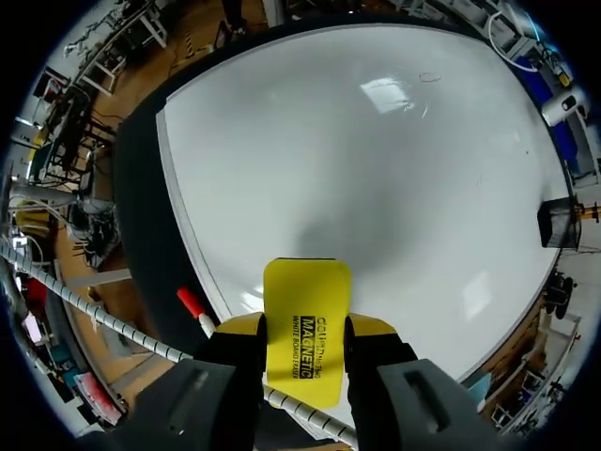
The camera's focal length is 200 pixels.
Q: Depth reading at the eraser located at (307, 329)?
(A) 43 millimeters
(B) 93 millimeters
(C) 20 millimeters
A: B
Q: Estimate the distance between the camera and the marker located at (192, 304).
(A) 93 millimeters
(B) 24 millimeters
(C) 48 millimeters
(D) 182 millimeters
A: D
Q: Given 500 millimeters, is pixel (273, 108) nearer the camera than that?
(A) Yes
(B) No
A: A
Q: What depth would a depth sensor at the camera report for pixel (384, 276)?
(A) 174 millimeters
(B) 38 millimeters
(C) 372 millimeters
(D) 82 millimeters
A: A
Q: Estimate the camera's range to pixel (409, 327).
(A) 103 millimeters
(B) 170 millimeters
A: B
